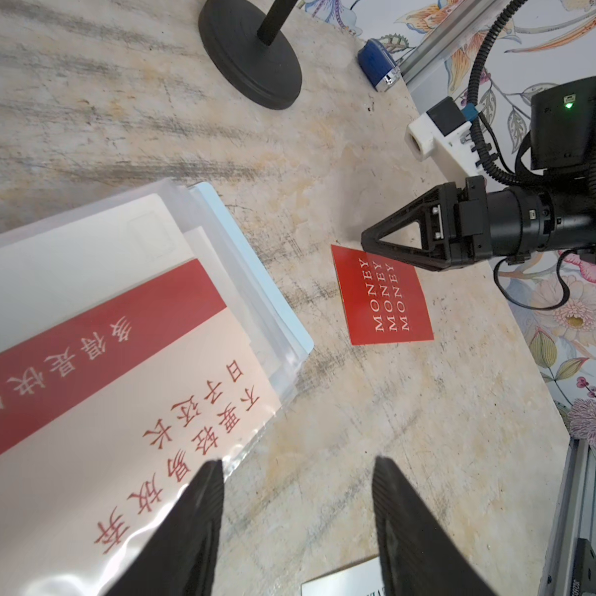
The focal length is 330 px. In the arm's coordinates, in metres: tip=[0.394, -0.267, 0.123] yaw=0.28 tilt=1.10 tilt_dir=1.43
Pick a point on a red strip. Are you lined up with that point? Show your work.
Red strip: at (59, 407)
Where the gripper would land if lowered vertically: (166, 479)
Error right in the picture ~ -0.057 m
Error up in the picture ~ 0.024 m
Picture right, in the arm's axes = (cos(yaw), sin(yaw)) = (cos(0.28), sin(0.28)) = (0.961, 0.276)
Picture up, in the arm's axes = (-sin(yaw), cos(yaw)) = (-0.276, 0.961)
Move = error right * picture right + error up * picture up = -0.057 * (0.961, 0.276) + 0.024 * (-0.276, 0.961) = (-0.061, 0.007) m
New position = tip + move = (0.394, -0.267) + (-0.061, 0.007) = (0.333, -0.260) m
Length of the move = sqrt((-0.061)**2 + 0.007**2) = 0.061 m
Lined up (within 0.02 m)? 0.061 >= 0.02, so no
